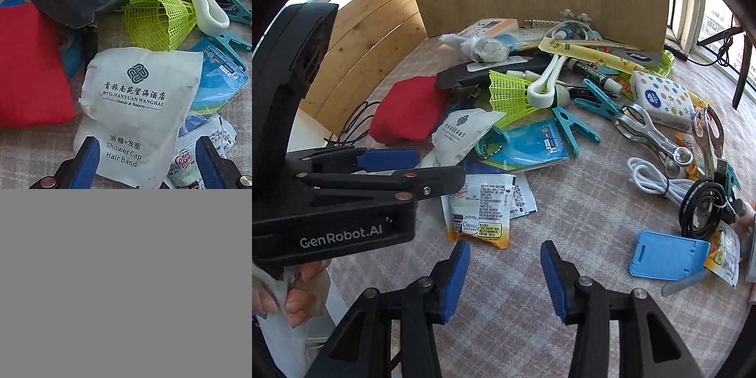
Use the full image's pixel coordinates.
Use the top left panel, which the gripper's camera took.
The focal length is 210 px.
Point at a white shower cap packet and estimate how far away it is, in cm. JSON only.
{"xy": [139, 106], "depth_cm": 12.3}
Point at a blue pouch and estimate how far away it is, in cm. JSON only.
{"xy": [223, 79], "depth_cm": 15.5}
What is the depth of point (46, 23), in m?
0.13
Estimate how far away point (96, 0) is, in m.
0.13
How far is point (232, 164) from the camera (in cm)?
8.8
